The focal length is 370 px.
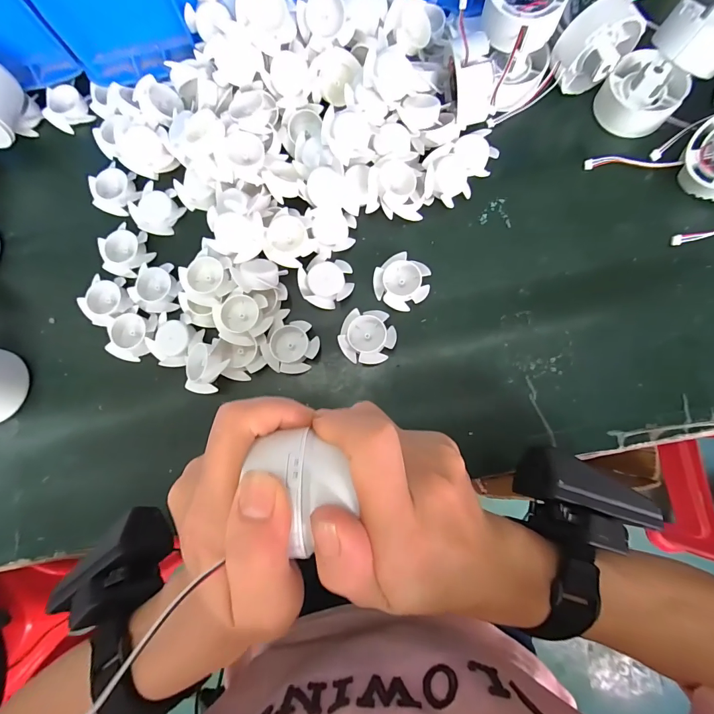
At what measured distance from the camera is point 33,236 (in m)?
0.32

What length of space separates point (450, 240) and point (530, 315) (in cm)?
8.3

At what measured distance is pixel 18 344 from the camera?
0.994ft

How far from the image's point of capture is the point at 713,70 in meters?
0.27

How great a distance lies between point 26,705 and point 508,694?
271 millimetres

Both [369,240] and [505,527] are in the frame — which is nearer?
[505,527]

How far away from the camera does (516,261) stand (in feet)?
0.91

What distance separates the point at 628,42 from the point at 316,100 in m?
0.23

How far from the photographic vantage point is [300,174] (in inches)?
11.00

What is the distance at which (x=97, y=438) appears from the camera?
27.8 centimetres

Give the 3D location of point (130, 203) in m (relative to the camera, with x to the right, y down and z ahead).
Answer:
(-0.183, -0.124, 0.298)

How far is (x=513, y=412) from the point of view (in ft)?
0.85

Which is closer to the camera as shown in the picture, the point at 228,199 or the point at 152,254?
the point at 228,199

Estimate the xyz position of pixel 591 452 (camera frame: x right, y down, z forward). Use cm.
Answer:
(16.1, 6.6, 25.4)

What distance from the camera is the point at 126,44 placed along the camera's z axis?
0.28m

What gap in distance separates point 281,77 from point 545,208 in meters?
0.23

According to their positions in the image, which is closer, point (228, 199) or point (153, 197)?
point (228, 199)

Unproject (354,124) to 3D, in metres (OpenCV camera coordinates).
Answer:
(-0.002, -0.167, 0.264)

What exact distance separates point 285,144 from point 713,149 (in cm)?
30.4

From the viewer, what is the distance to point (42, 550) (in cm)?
26.6

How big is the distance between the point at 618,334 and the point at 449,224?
14.4cm
